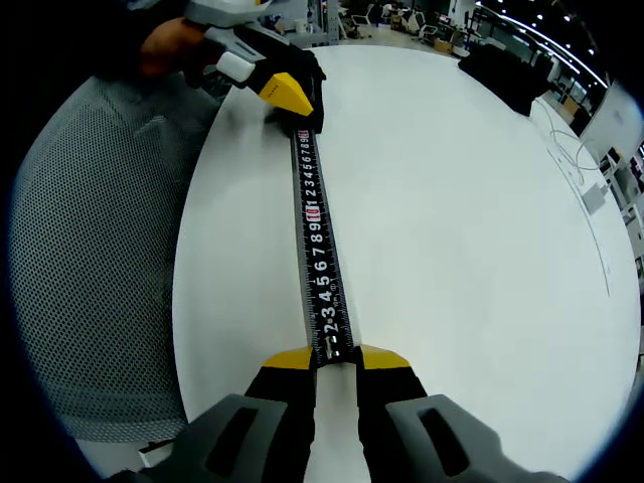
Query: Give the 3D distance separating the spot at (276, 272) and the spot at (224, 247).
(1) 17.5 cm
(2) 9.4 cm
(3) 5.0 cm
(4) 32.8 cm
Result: 3
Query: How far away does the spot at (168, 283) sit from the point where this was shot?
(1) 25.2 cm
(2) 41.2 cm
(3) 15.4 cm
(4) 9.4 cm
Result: 3
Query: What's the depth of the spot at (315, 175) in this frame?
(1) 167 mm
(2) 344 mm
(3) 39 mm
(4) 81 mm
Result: 1
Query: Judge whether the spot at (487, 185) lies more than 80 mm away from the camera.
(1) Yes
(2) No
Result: 1
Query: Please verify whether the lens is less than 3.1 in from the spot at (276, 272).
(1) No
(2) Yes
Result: 1
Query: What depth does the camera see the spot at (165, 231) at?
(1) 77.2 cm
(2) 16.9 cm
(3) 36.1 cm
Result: 2
